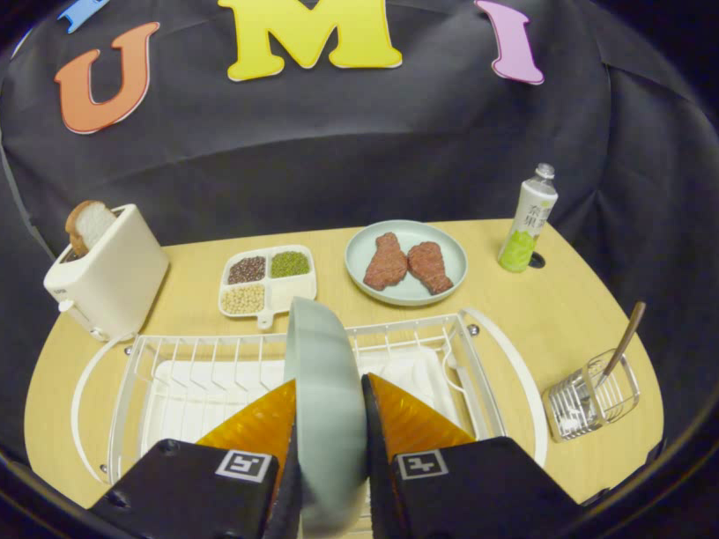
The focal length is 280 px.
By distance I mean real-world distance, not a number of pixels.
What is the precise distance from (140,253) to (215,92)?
38.2 cm

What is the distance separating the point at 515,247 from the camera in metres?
0.432

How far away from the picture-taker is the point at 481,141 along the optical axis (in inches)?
22.23

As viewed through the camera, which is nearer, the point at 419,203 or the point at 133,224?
the point at 133,224

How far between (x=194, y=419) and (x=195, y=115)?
0.606m

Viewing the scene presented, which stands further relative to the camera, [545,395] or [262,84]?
[262,84]

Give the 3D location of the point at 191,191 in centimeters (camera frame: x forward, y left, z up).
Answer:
(53.6, 37.5, 20.3)

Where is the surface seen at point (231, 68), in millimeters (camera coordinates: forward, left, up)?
(365, 236, 449)

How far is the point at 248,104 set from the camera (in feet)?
1.424

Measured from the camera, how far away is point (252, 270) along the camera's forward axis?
471 mm

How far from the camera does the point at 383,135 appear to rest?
1.752ft

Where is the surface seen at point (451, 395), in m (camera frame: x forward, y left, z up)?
(0.291, -0.111, -0.170)

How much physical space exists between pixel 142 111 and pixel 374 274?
0.616 metres

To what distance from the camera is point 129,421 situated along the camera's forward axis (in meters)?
0.224

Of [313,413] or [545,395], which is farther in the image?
[545,395]

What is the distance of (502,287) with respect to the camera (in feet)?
1.466

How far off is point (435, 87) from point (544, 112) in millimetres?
332

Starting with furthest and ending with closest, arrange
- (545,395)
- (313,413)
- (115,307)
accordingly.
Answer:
(115,307) → (545,395) → (313,413)

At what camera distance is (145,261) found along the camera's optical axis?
38.4cm

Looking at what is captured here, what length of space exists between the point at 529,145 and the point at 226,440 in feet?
2.732

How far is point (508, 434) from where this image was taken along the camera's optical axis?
24.4 centimetres

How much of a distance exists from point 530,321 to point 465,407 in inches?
8.08

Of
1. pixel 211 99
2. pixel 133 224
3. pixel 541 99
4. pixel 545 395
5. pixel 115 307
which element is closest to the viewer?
pixel 545 395
